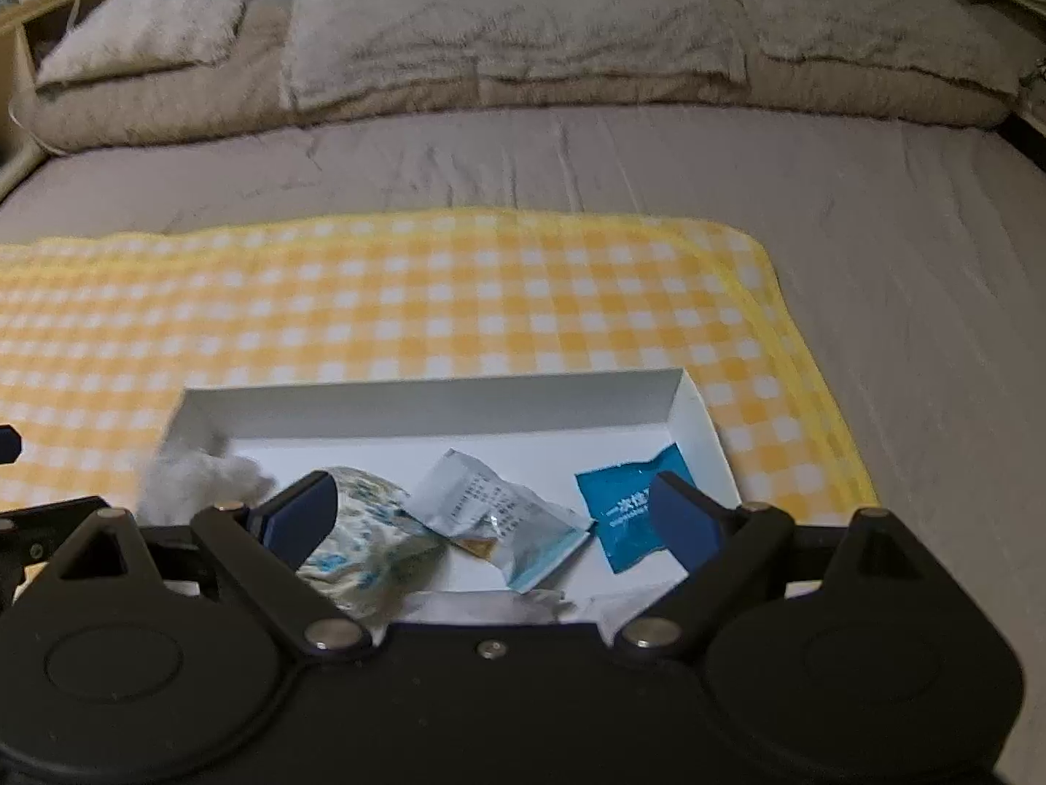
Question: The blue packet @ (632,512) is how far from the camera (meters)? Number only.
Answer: 0.28

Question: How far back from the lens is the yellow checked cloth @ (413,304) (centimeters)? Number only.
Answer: 43

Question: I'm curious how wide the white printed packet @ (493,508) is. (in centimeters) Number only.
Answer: 5

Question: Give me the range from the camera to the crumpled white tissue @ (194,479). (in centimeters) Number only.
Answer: 26

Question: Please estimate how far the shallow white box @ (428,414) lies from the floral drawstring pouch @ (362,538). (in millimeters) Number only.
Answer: 101

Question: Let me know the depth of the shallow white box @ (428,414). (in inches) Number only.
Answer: 13

